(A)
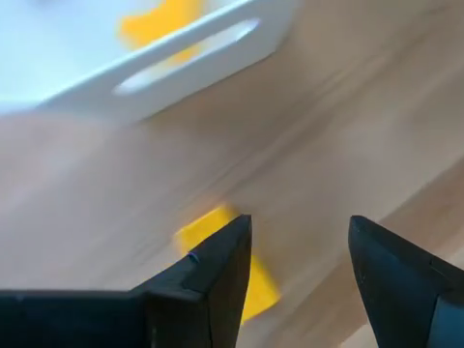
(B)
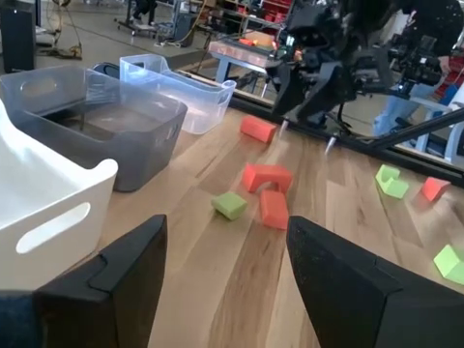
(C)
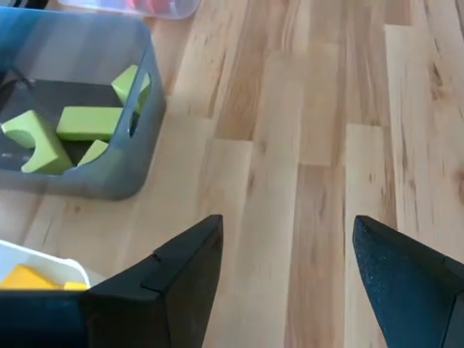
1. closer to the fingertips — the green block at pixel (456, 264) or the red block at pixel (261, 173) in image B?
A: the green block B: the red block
B
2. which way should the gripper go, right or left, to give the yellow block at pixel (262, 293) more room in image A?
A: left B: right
B
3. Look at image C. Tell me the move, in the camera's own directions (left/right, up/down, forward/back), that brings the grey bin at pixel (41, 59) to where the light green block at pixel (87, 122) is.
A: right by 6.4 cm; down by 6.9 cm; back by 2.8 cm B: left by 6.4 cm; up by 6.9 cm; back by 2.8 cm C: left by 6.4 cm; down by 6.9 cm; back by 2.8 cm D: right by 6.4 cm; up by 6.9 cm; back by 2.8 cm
A
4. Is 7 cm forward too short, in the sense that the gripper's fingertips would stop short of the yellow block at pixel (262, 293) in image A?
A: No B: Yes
A
